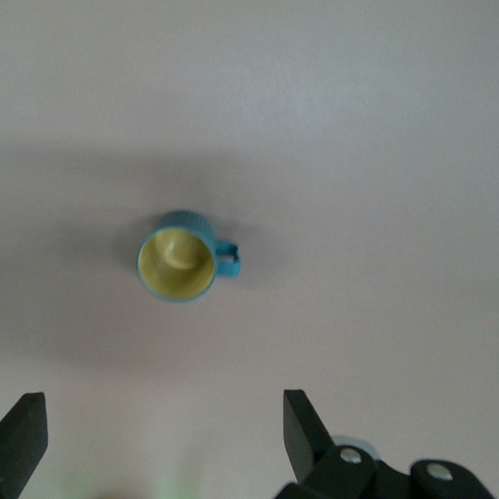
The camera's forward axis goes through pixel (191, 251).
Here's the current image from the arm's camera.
Prompt: Tell me where the cup is, measured from the fingertips: x, y, z in meters, camera axes x right, y down, z forward.
Response: (-0.002, -0.048, 0.334)

Prompt: What is the position of the handle relative to the gripper's fingertip point, as x, y, z in meters with camera axes x right, y down, z forward?
Response: (0.052, -0.061, 0.312)

